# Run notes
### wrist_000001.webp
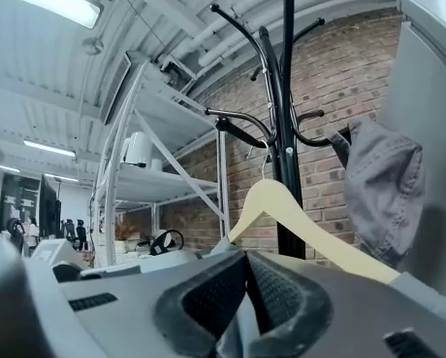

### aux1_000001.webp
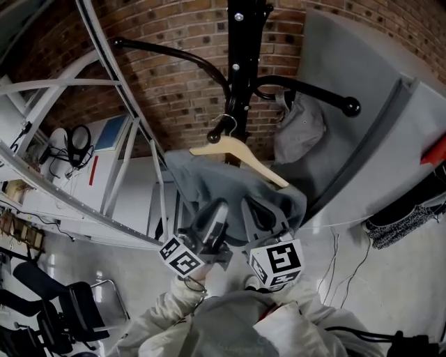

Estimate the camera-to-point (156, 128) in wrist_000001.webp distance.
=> Point (156, 128) in wrist_000001.webp lies at roughly 102 cm from the camera.
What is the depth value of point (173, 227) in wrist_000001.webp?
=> Seen from the camera, point (173, 227) in wrist_000001.webp lies at a depth of 139 cm.
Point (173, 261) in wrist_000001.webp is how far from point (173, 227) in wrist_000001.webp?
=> The distance of point (173, 227) in wrist_000001.webp from point (173, 261) in wrist_000001.webp is about 142 cm.
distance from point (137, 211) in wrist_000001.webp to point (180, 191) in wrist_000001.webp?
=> distance from point (137, 211) in wrist_000001.webp to point (180, 191) in wrist_000001.webp is roughly 136 cm
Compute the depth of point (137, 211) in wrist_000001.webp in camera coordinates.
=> The depth of point (137, 211) in wrist_000001.webp is 197 cm.
